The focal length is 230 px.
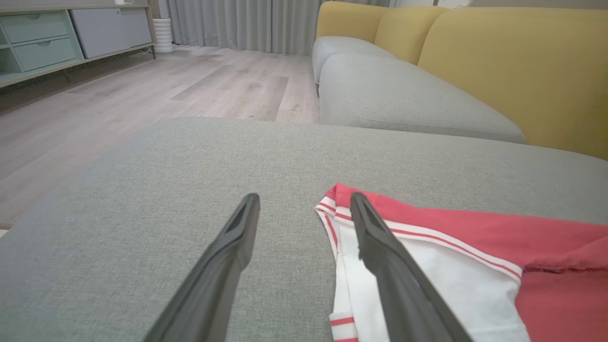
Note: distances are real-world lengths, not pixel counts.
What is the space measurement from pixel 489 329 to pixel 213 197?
0.273 metres

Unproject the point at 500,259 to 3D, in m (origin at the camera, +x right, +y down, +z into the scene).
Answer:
(0.169, 0.068, 0.192)

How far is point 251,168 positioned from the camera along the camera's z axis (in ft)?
1.008

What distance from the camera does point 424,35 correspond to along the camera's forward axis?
56.62 inches

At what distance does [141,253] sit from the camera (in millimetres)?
204

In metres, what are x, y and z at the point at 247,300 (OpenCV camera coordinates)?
(-0.044, 0.094, 0.180)

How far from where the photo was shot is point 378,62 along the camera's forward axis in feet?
3.785

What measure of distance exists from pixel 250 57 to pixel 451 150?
10.187ft

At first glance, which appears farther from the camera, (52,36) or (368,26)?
(368,26)

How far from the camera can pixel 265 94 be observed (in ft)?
5.812

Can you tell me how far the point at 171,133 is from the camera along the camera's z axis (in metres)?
0.393

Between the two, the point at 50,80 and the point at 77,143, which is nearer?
the point at 77,143

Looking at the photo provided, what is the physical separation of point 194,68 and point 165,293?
100.66 inches

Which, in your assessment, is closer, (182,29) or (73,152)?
(73,152)

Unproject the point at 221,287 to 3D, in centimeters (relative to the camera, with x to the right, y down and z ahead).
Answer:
(-2.3, 3.0, 6.5)

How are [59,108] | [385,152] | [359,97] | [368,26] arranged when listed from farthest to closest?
[368,26] > [59,108] > [359,97] > [385,152]

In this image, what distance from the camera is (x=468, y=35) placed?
1.021 meters

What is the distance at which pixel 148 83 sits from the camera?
1.746 m

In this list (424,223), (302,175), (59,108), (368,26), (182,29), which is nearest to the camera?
(424,223)

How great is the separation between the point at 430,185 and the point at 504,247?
4.35 inches

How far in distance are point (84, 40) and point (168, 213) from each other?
2222 millimetres

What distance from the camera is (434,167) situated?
1.103ft

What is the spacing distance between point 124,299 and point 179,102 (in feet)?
5.228
